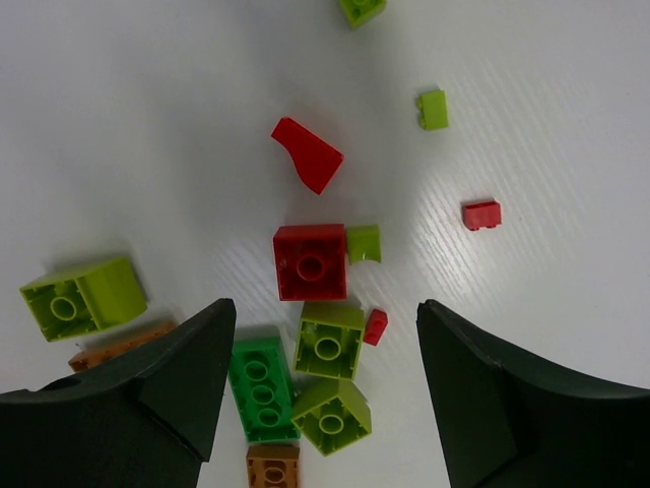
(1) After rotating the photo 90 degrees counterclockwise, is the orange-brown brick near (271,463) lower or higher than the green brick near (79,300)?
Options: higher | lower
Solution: higher
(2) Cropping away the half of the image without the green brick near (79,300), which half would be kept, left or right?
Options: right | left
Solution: left
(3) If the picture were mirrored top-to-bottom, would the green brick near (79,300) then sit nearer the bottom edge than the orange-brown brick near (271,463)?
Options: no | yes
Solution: yes
